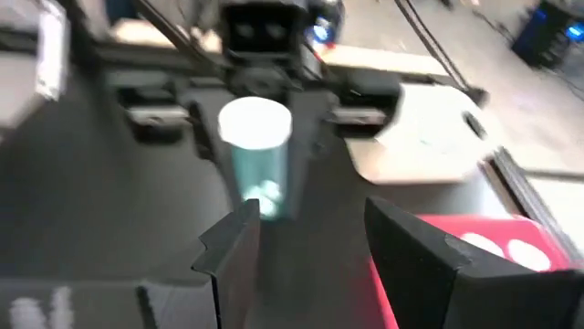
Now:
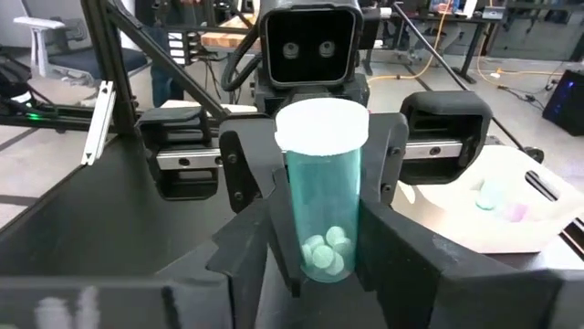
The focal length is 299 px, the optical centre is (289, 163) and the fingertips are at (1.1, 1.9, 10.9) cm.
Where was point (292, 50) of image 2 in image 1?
[247, 30]
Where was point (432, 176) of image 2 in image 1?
[361, 133]
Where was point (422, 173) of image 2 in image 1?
[355, 130]
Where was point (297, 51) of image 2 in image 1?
[251, 31]
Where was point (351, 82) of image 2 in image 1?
[298, 55]
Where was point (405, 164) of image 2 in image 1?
[342, 122]
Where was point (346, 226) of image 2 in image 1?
[278, 183]
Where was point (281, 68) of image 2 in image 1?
[237, 42]
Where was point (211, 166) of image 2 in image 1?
[179, 122]
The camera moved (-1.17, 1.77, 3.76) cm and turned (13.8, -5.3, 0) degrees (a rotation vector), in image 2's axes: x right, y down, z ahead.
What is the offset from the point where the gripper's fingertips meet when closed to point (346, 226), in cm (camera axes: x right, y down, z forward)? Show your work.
In image 1: (278, 183)
Lens distortion: small
Without the rotation = (278, 183) rotated by (-13.8, 5.3, 0) degrees = (306, 258)
Parallax in x = 306 − 346 = -40 px
Pixels from centre = 306 − 289 = 17 px
Depth = (focal length × move right − pixels from centre × move ahead) ÷ parallax = (299 × (-1.17) − 17 × 3.76) ÷ (-40) = (-349.83 − 63.92) ÷ (-40) = -413.75 ÷ (-40) = 10.3 cm
Right of the camera = (x − centre x) × depth ÷ focal length = (346 − 289) × 10.3 ÷ 299 = 2.0 cm
Down from the camera = (y − centre y) × depth ÷ focal length = (226 − 163) × 10.3 ÷ 299 = 2.2 cm
From the fingertips = (right, down, depth) − fingertips = (2.0, 2.2, 10.3) − (1.1, 1.9, 10.9) = (0.9, 0.3, -0.6) cm
Between the fingers? yes
